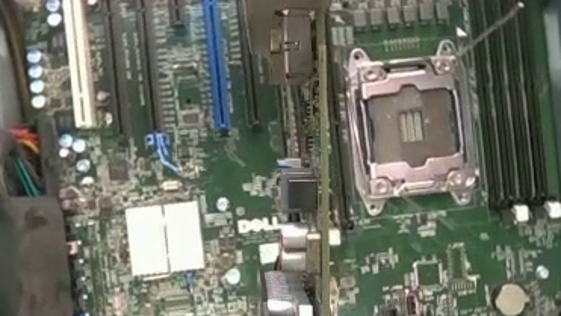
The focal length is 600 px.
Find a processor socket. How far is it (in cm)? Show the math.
Position in the image: (410, 127)
Endpoints: (402, 59), (418, 194)
Apparent span = sqrt((418 - 402)**2 + (194 - 59)**2) = 136 px
True span ~ 8.4 cm
Depth = focal length * true span / apparent span = 600 * 8.4 / 136 = 37.1 cm
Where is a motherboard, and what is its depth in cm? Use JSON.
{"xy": [171, 142], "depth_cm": 36.6}
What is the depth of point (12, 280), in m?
0.266
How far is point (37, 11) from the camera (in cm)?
36.2
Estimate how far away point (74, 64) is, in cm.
35.0
